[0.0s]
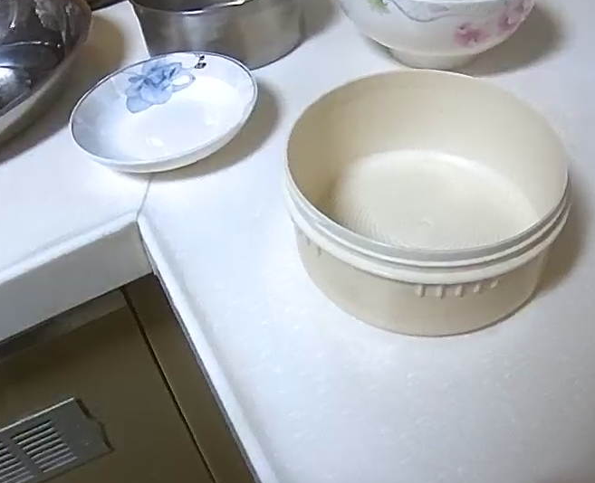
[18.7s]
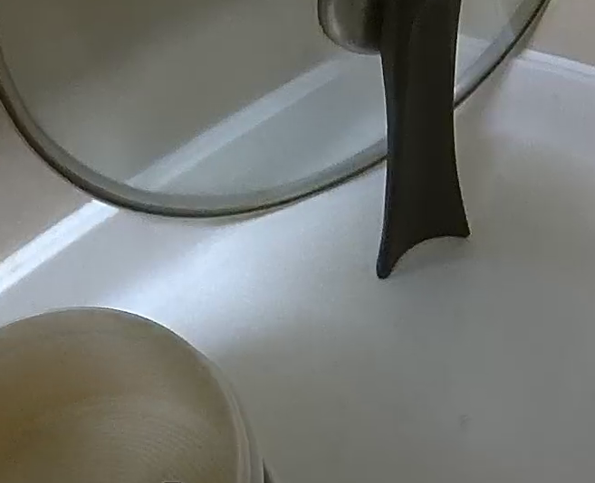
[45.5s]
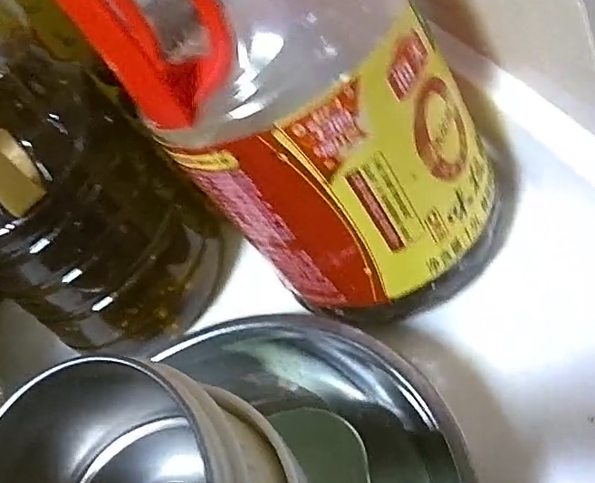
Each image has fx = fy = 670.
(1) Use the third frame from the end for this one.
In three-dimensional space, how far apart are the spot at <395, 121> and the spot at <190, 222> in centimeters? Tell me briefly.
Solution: About 11.1 cm, straight-line.
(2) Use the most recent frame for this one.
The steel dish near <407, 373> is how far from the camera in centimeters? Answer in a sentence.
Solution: It's roughly 23.4 cm from the lens.
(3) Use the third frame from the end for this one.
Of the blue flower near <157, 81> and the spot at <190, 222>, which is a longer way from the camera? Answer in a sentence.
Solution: The blue flower near <157, 81> is farther.
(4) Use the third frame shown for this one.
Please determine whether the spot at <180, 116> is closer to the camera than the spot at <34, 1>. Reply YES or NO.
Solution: YES.
